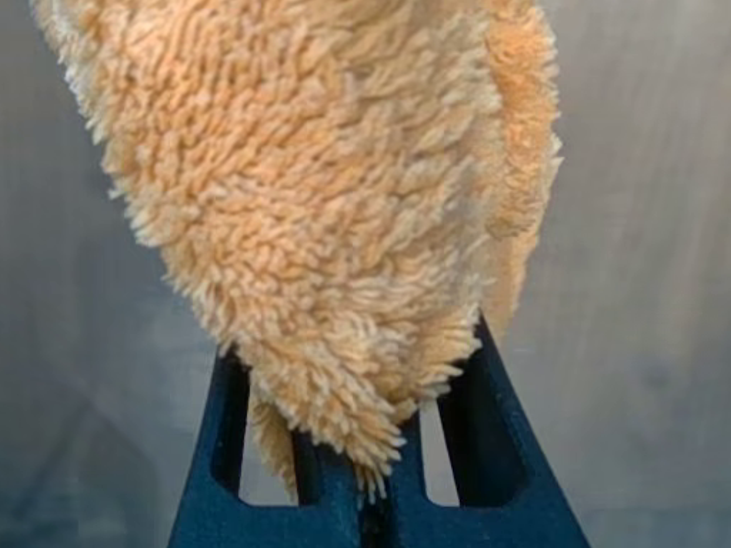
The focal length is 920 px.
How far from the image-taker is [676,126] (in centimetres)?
42.0

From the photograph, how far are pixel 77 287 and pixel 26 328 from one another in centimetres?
3.6

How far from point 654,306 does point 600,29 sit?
0.14m

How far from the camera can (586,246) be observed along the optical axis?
17.44 inches

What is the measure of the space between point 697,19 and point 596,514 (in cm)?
26.9

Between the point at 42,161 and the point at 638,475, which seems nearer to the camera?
the point at 42,161

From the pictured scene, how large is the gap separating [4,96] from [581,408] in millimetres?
320

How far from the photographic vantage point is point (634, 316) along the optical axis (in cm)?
46.2

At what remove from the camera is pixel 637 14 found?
395mm

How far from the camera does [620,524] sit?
1.716 ft

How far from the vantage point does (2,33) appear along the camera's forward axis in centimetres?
37.2

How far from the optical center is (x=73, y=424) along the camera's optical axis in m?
0.47

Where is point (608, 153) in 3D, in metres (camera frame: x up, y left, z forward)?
(0.054, -0.106, 0.422)

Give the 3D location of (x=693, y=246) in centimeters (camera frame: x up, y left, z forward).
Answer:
(1.3, -15.0, 44.7)

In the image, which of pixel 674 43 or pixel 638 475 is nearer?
pixel 674 43

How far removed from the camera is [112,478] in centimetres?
48.2
